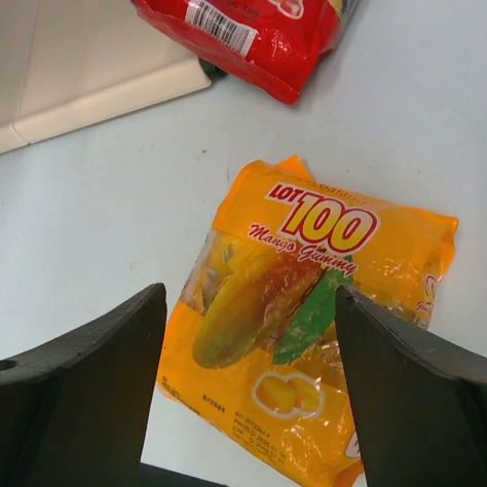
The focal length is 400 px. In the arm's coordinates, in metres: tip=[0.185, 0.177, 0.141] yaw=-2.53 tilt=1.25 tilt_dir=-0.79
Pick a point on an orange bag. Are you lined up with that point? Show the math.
Orange bag: pixel (320, 298)
Going straight down, the gripper lands at: (304, 317)
Offset right in the picture ≈ 0.009 m
Offset up in the picture ≈ 0.009 m
Picture right, in the arm's axes = (cos(yaw), sin(yaw)) = (cos(-2.53), sin(-2.53)) = (-0.819, -0.574)
Picture up, in the arm's axes = (-sin(yaw), cos(yaw)) = (0.574, -0.819)
Move = offset right × picture right + offset up × picture up = 0.009 × (-0.819, -0.574) + 0.009 × (0.574, -0.819) = (-0.002, -0.013) m
Goal = tip + move = (0.185, 0.177) + (-0.002, -0.013) = (0.183, 0.164) m
Distance to move = √((-0.002)² + (-0.013)²) = 0.013 m
Lined up (within 0.02 m)? 0.013 < 0.02, so yes
